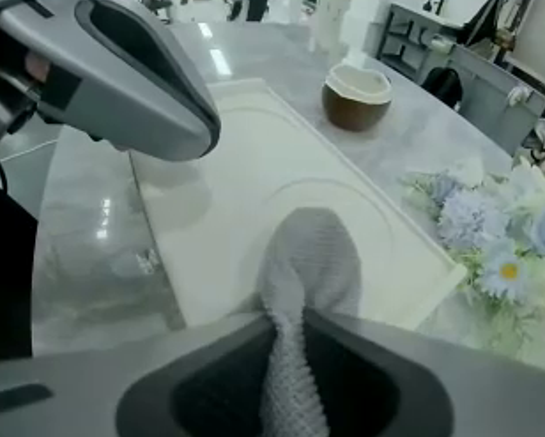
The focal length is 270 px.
greater camera distance (the cloth at (299, 268), the box at (234, 188))	The box
depth separation pixel (246, 278) to pixel (216, 177)	3.9 cm
pixel (319, 229) camera distance	12.8 cm
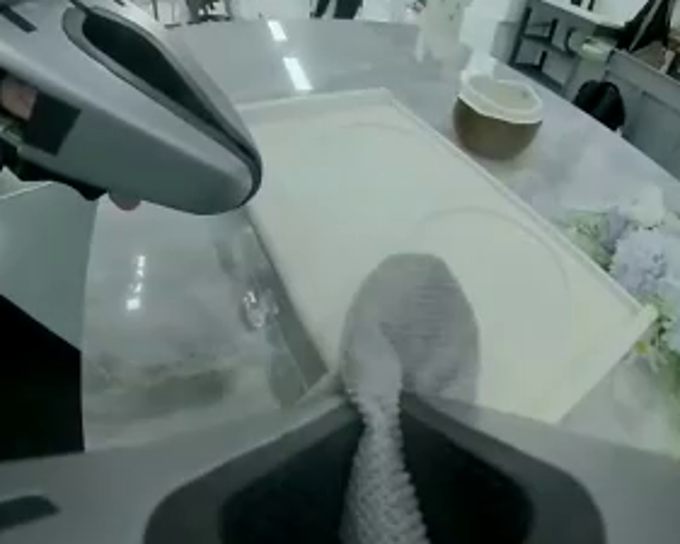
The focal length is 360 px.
greater camera distance (the cloth at (388, 375), the box at (439, 228))	The box
depth separation pixel (519, 334) to pixel (533, 153)	23.7 cm
pixel (156, 235) camera distance	26.1 cm
